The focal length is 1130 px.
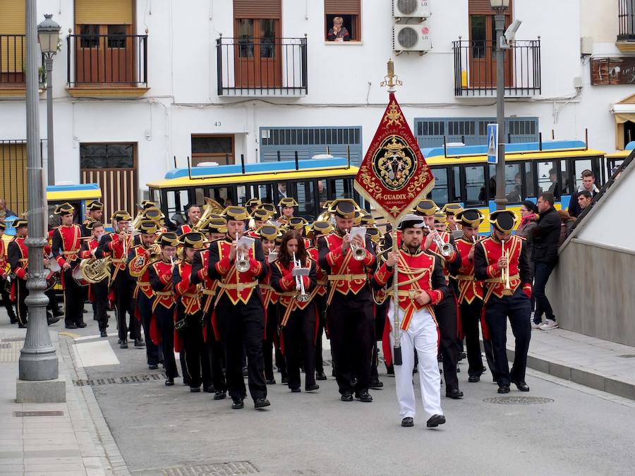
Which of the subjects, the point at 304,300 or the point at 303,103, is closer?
the point at 304,300

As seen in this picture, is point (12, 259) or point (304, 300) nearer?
point (304, 300)

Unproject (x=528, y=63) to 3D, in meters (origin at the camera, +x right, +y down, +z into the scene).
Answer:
(5.70, -4.72, 30.39)

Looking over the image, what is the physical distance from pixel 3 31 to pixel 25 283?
11.0m

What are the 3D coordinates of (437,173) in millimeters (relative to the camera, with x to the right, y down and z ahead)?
(2649, -1429, 24812)

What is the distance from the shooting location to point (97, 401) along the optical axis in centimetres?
1174

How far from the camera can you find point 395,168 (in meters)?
10.9

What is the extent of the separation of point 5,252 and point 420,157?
35.8ft

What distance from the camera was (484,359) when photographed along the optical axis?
14109mm

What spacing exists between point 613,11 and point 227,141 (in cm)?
1114

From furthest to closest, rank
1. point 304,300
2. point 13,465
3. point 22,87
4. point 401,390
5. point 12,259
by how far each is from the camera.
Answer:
point 22,87
point 12,259
point 304,300
point 401,390
point 13,465

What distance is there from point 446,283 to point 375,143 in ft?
5.03

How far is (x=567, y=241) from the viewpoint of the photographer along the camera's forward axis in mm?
15414

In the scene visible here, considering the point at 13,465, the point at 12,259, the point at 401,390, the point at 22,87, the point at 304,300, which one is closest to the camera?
the point at 13,465

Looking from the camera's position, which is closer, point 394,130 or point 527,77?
point 394,130

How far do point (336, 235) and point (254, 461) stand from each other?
338cm

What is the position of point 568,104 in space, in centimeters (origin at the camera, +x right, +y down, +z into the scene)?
(687, -367, 3089)

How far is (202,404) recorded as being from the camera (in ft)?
37.2

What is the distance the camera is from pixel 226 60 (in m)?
28.6

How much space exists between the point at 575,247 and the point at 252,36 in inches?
611

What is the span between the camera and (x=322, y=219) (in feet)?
44.5

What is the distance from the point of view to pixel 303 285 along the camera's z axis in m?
11.5

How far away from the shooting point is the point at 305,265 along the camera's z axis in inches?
463
